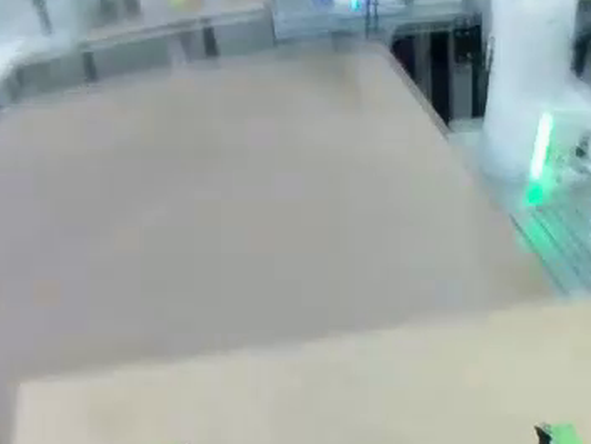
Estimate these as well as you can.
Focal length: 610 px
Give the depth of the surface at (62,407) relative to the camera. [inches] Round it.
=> 9
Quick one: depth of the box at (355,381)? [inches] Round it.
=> 9
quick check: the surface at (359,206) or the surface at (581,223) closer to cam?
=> surface at (359,206)
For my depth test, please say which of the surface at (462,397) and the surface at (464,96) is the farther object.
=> surface at (464,96)
